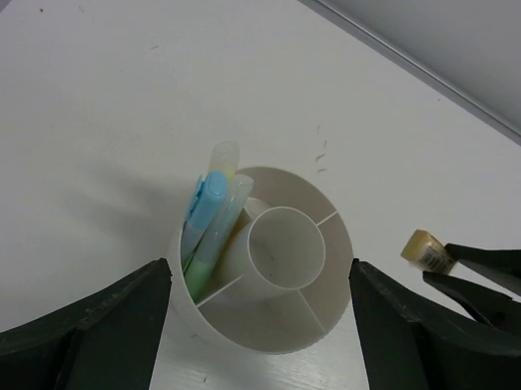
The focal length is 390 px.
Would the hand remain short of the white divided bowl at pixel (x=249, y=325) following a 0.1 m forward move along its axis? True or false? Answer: false
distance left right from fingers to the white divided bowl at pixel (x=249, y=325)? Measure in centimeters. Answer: left 1.8 cm
